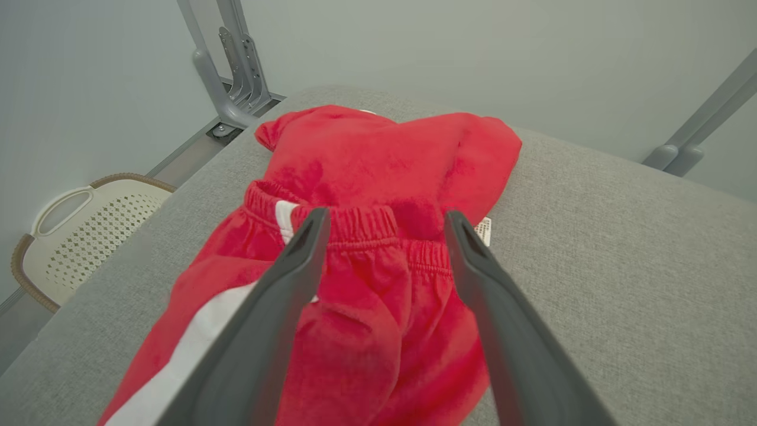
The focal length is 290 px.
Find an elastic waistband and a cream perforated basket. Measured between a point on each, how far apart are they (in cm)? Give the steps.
Elastic waistband: pixel (364, 225), depth ~ 10.8 cm
Cream perforated basket: pixel (59, 255), depth ~ 46.5 cm
Offset across the image ~ 54.7 cm
Depth offset = 46.5 - 10.8 = 35.7 cm
Total distance = sqrt(offset across the image**2 + depth offset**2) = sqrt(54.7**2 + 35.7**2) = 65.3 cm
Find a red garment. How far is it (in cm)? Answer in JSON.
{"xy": [387, 367], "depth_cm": 9.5}
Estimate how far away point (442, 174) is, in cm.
17.4
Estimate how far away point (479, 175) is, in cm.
20.8
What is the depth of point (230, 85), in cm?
74.7
